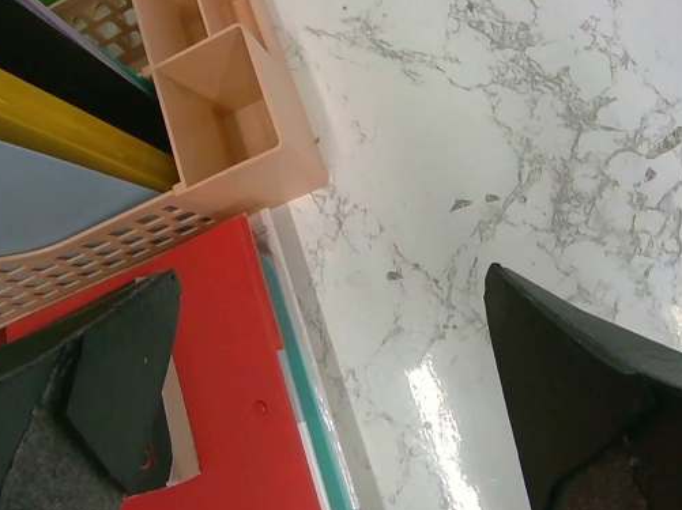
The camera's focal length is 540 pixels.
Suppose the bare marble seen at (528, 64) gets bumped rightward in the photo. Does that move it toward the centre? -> no
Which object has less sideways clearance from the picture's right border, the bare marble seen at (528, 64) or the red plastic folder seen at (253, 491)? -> the bare marble
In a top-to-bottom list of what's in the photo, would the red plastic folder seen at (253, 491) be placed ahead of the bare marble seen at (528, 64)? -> no
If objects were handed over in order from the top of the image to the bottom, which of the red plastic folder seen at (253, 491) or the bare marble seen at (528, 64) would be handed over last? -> the red plastic folder
